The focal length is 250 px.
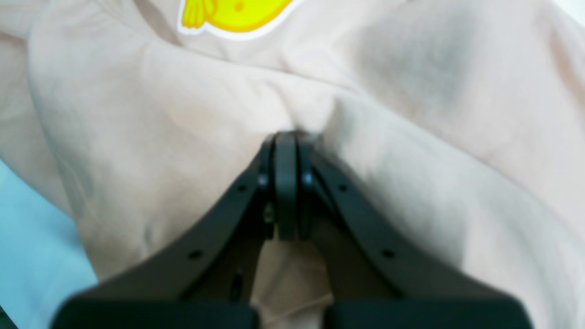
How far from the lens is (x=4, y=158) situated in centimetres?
13.3

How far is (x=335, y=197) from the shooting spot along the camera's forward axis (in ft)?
0.252

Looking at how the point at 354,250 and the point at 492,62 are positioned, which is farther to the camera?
the point at 492,62

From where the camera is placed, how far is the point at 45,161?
0.421 ft

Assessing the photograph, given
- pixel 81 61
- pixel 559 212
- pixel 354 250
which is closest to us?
pixel 354 250

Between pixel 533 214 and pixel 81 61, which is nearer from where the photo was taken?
pixel 533 214

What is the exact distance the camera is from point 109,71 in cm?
12.2

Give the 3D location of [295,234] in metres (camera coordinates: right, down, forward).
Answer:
(0.001, 0.027, 0.097)

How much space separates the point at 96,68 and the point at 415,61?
149mm

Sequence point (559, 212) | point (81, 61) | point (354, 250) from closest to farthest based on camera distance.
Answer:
point (354, 250)
point (559, 212)
point (81, 61)

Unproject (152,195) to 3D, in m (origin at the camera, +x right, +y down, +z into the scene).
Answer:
(-0.065, 0.014, 0.116)

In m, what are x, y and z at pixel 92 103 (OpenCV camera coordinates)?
(-0.098, -0.030, 0.121)

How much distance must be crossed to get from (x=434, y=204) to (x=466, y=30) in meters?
0.072

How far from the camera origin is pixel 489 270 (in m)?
0.090

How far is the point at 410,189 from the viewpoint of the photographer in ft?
0.315

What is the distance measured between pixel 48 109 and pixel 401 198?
6.70 inches

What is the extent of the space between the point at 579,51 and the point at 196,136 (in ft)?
0.529

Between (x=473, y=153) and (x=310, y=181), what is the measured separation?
6.7 cm

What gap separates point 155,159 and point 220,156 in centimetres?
3.2

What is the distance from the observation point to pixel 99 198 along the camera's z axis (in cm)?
11.8

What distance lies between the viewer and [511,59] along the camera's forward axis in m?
0.100

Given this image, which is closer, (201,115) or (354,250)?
(354,250)

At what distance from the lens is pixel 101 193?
4.64 inches
